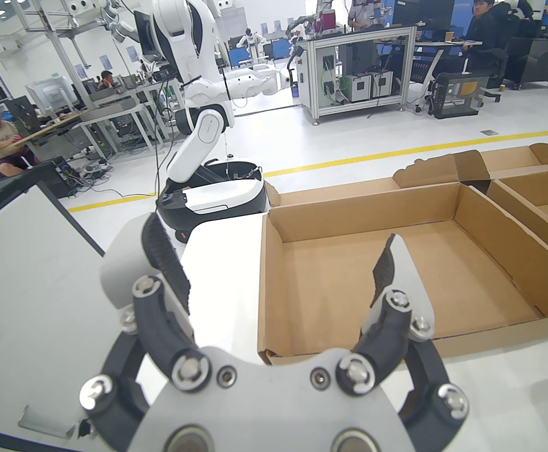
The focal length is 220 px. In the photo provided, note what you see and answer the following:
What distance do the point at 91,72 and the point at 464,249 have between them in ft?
17.74

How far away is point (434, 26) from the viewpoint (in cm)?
220.2

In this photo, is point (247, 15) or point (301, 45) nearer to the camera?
point (301, 45)

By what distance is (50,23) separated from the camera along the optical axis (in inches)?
96.08

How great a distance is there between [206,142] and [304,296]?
1191mm

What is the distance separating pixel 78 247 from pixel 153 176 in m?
2.41

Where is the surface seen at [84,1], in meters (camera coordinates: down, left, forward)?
(-3.078, 2.603, 2.573)

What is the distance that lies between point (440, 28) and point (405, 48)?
0.38m

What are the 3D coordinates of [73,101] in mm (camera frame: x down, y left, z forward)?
(-1868, 3011, 3050)

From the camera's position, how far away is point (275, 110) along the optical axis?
11.924 feet

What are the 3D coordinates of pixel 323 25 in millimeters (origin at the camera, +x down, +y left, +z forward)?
(-2379, -593, 2470)

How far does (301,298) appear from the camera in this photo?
0.30 m

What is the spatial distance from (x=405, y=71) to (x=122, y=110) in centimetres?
373.4

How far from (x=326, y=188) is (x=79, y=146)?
160.99 inches

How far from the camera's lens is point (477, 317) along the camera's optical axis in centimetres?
23.8

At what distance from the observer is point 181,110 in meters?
1.20

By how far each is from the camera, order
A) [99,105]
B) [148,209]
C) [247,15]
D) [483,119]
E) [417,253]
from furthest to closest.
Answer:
[247,15] → [99,105] → [483,119] → [148,209] → [417,253]

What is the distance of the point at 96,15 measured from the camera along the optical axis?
2.69m

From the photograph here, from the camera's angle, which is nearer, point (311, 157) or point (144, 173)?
point (311, 157)

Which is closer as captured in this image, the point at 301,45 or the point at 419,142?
the point at 419,142

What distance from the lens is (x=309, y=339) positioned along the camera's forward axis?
0.26m

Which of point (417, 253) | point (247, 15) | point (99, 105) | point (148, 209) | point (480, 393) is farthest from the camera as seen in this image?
point (247, 15)

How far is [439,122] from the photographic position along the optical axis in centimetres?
237.5
